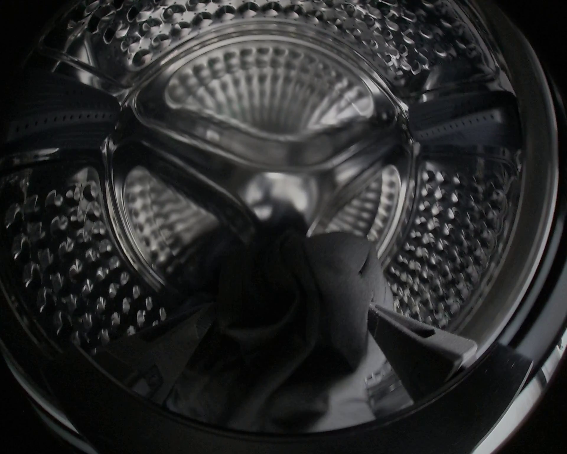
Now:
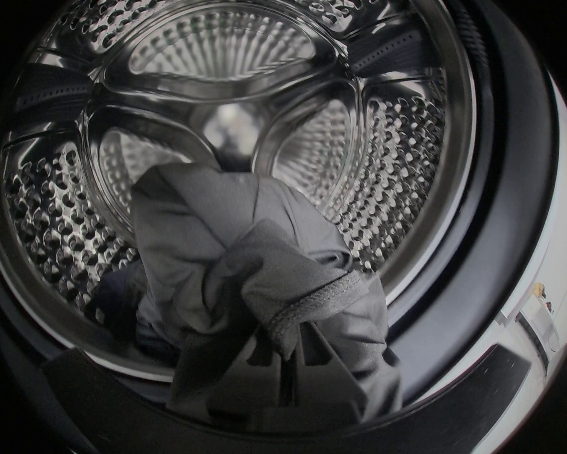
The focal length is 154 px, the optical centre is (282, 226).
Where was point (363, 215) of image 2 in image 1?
[405, 294]
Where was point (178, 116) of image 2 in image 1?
[219, 175]
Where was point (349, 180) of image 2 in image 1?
[391, 250]
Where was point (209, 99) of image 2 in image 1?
[257, 161]
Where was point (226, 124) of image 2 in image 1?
[276, 193]
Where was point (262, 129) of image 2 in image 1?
[315, 201]
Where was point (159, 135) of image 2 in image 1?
[195, 191]
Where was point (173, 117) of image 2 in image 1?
[213, 174]
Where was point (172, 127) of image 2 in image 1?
[210, 187]
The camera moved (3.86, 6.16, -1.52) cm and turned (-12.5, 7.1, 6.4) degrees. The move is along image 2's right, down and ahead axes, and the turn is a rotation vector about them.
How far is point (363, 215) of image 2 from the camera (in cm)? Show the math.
Same point in image 1: (405, 294)
Lens distortion: too large to triangulate
Estimated depth ~ 25.6 cm
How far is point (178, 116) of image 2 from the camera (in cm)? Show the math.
Same point in image 1: (219, 175)
Lens distortion: too large to triangulate
Estimated depth ~ 14.2 cm
